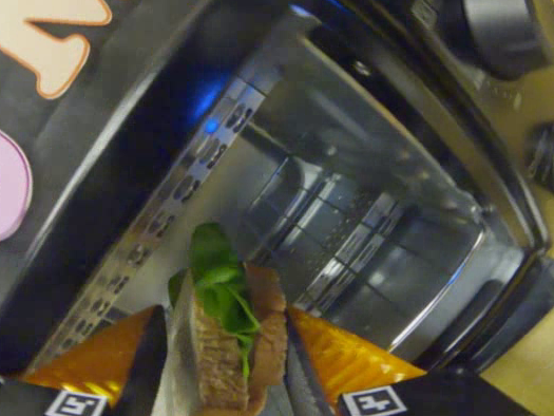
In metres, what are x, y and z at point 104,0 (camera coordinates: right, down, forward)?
(-0.252, -0.357, 0.384)

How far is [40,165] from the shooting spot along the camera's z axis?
1.515 ft

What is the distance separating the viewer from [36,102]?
420 mm

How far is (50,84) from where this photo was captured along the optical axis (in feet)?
1.35

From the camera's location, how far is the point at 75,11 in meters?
0.38

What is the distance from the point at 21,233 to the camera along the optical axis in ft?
1.62

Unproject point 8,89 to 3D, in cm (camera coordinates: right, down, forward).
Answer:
(-42.0, -20.6, 39.4)

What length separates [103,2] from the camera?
0.39 m

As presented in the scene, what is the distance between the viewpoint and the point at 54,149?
460mm

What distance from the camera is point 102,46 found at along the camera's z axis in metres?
0.42

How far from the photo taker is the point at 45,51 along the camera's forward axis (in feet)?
1.27
